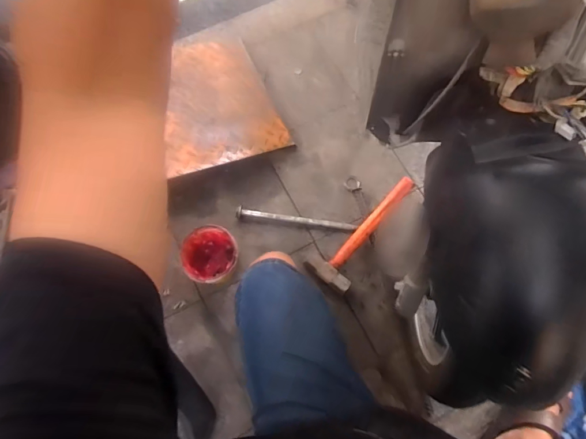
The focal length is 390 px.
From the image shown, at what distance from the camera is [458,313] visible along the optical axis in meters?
0.46

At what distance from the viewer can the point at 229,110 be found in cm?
96.5

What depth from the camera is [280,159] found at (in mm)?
1016

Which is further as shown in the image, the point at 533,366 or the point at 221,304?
the point at 221,304

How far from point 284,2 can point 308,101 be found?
401mm

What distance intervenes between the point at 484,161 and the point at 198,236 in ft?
1.97

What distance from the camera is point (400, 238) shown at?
3.058 ft

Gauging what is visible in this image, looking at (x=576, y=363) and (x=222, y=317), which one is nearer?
(x=576, y=363)

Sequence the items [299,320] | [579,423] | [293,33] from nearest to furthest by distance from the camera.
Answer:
1. [299,320]
2. [579,423]
3. [293,33]

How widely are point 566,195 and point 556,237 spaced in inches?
1.83

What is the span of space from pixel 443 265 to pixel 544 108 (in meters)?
0.20

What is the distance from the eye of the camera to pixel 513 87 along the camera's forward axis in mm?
385

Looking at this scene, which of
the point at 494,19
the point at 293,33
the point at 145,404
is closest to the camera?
the point at 145,404

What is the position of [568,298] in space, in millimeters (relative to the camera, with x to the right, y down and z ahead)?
(288, 83, 406)

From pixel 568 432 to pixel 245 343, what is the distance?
27.35 inches

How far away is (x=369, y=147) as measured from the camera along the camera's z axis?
1014mm

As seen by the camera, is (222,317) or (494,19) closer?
(494,19)

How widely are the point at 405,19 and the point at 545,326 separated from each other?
13.97 inches

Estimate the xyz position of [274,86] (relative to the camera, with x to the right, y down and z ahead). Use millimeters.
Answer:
(-49, -358, 1048)

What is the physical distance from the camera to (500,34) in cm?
32.2

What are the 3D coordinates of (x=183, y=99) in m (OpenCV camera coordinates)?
(-0.249, -0.271, 0.882)

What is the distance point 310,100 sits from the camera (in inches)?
40.84

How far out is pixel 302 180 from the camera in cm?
100.1
